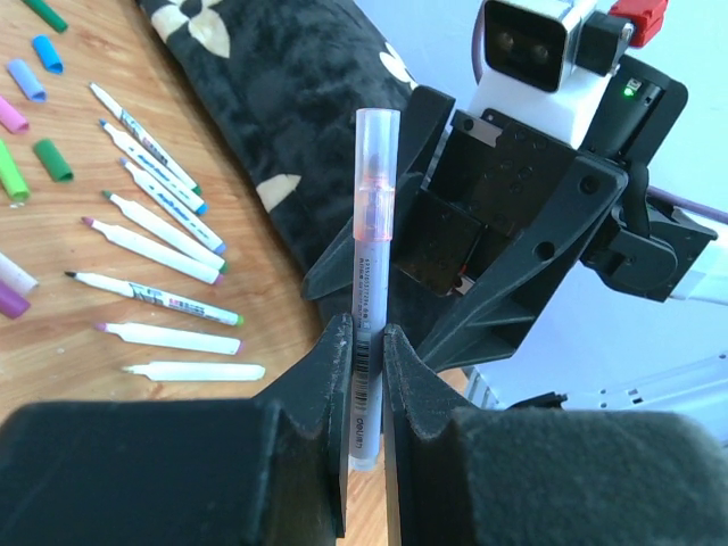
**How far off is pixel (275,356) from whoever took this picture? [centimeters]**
39.0 centimeters

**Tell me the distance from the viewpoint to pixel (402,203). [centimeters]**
22.7 centimeters

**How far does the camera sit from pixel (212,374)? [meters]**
0.317 meters

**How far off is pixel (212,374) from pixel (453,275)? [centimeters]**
18.9 centimeters

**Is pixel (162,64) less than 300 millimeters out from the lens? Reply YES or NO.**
NO

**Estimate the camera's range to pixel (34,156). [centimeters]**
30.7 centimeters

